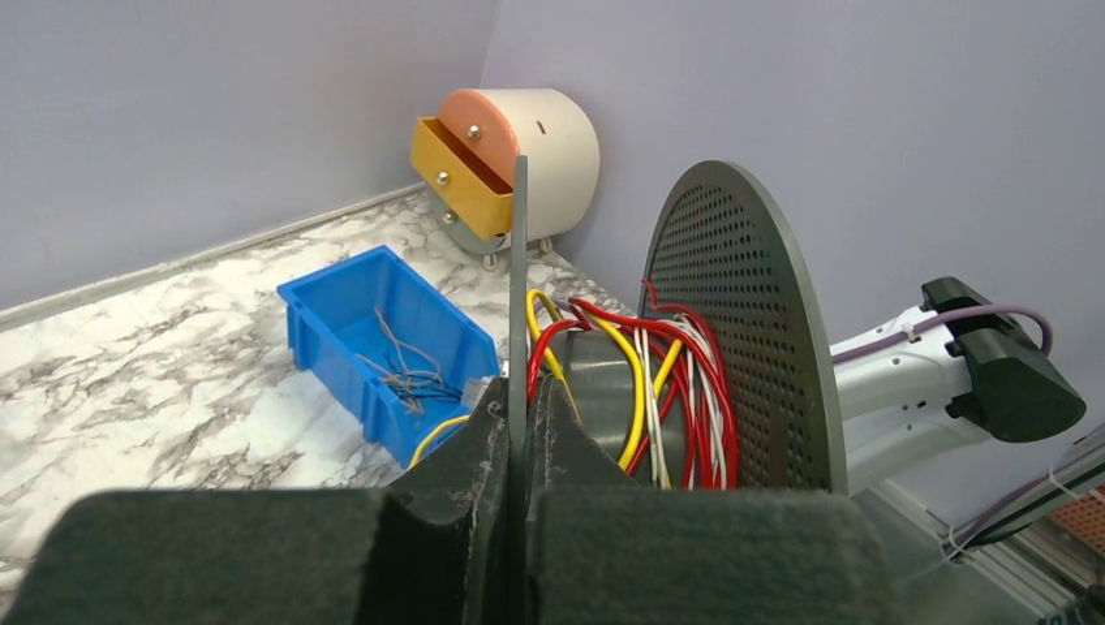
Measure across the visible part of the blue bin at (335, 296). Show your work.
True size: about 17.2 cm
Edges: (329, 391), (433, 288)
Size in pixels = sqrt((433 - 329)^2 + (391 - 288)^2) = 146 px
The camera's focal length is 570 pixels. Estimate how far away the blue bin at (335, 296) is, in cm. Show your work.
Distance from the camera = focal length * true size / size in pixels = 570 * 17.2 / 146 = 67.2 cm
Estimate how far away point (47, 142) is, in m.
0.572
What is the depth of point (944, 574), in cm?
76.7
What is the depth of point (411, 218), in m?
0.973
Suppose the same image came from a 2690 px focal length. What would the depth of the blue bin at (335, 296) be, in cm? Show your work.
Distance from the camera = focal length * true size / size in pixels = 2690 * 17.2 / 146 = 316.9 cm
